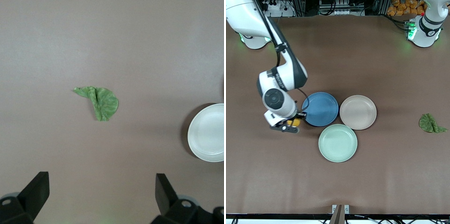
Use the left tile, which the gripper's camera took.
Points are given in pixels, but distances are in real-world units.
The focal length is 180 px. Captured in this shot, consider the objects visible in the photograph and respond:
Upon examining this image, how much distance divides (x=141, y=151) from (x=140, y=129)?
7.8cm

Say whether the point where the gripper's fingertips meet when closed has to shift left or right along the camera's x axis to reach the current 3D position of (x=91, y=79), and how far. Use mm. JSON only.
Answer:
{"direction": "left", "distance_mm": 56}

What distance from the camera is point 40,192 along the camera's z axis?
0.133 m

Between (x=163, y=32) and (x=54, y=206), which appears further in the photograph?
(x=54, y=206)

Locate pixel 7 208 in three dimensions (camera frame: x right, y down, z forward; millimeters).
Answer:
(-58, 53, 99)

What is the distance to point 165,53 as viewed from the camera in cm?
55.3

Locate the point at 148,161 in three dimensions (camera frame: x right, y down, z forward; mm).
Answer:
(125, 172, 622)

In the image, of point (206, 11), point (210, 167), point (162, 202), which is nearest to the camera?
point (162, 202)

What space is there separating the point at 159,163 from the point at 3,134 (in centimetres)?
53.8

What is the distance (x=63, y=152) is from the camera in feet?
2.022

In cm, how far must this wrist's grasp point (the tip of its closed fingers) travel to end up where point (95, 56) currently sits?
45.8

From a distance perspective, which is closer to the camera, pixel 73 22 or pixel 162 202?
pixel 162 202

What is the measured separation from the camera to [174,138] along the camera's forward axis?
1.985ft

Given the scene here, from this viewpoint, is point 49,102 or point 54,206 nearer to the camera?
point 49,102

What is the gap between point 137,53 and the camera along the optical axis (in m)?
0.553

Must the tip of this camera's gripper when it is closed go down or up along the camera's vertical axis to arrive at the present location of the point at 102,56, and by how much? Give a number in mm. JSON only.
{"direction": "up", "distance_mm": 234}

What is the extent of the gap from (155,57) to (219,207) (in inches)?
20.16

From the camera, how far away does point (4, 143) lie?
610 millimetres

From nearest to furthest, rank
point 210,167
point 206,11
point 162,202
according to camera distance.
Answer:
1. point 162,202
2. point 206,11
3. point 210,167

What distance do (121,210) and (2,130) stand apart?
502 mm

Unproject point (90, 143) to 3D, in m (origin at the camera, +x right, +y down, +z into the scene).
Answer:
(-0.073, 0.105, 0.610)

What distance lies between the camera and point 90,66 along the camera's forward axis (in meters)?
0.561

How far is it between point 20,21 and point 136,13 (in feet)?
1.122

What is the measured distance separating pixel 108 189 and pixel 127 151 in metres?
0.160

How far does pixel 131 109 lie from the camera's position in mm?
587

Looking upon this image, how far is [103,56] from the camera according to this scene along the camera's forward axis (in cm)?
55.5

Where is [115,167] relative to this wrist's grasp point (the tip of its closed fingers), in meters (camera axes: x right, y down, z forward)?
(0.019, 0.128, 0.463)
